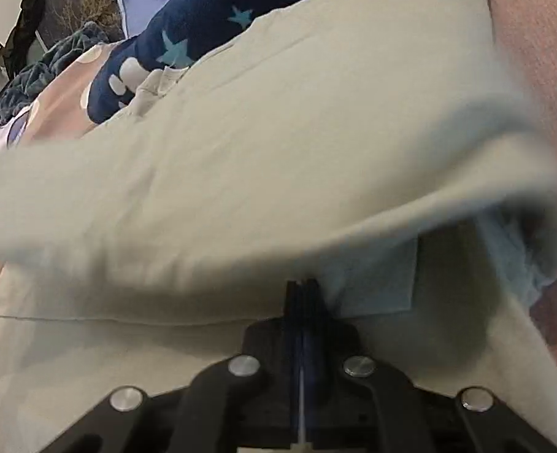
Input: Find the depth of the spot at pixel <533, 393>. Answer in cm. Leave out the unit.
Output: 6.5
Input: How far is the spot at pixel <533, 393> to the spot at pixel <369, 293>, in cm? Leave out the unit.
Output: 5.4
Input: If you measured straight from the spot at pixel <232, 302> to the spot at pixel <144, 148> with a ruler, what would you get, in cm? Leave out the unit.
Output: 14.6
Input: How far away does the spot at pixel <270, 83> sit from the point where this was shot, in cm? Leave out the unit.
Output: 17.7
Input: Out of the spot at pixel <144, 148> and the spot at pixel <232, 302>, which is closer in?
Output: spot at pixel <232, 302>
Input: The spot at pixel <369, 293> closer than the spot at pixel <458, 368>? Answer yes or no.
Output: no
Input: How far is the spot at pixel <416, 159> from where the picture was taken, in cm? Leave out the unit.
Output: 8.5
Input: How long would a straight line from the spot at pixel <458, 368> to the spot at pixel <416, 159> be, in cm? Leave out the unit.
Output: 5.5
